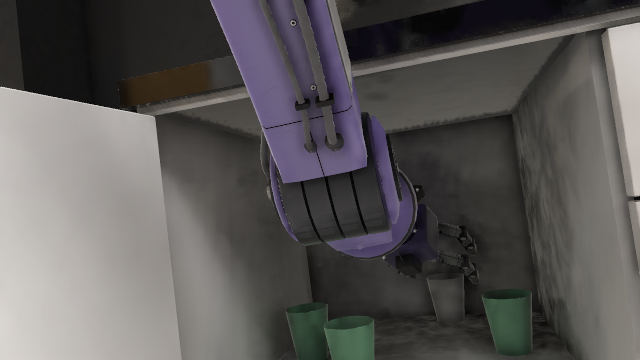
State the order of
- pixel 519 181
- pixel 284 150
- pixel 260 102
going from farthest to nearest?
pixel 519 181 → pixel 284 150 → pixel 260 102

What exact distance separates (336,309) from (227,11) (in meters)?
0.803

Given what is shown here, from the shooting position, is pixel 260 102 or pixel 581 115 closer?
pixel 260 102

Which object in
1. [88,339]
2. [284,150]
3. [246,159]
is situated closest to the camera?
[284,150]

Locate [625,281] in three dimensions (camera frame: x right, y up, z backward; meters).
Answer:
(0.256, -0.085, -0.401)

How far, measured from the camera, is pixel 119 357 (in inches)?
16.13

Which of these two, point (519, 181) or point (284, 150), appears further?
point (519, 181)

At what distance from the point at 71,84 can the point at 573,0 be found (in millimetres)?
1050

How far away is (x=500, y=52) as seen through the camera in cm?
46.6

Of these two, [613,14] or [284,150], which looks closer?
[284,150]

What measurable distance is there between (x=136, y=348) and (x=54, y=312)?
3.73 inches

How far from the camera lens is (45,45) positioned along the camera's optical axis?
1.035 m

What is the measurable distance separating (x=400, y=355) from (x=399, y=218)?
0.300m

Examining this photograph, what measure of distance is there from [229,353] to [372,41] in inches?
17.09

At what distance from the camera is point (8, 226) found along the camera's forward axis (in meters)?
0.333

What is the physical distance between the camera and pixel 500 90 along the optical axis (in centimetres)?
65.9

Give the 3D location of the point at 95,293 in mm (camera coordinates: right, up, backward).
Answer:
(-185, -94, -395)

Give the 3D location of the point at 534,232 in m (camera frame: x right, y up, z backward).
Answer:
(0.370, -0.091, -0.826)

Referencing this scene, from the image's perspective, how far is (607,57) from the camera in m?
0.398

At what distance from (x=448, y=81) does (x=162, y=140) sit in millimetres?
338

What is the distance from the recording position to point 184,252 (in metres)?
0.555

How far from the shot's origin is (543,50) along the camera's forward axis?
47.9 cm

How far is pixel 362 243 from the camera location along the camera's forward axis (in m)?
0.471
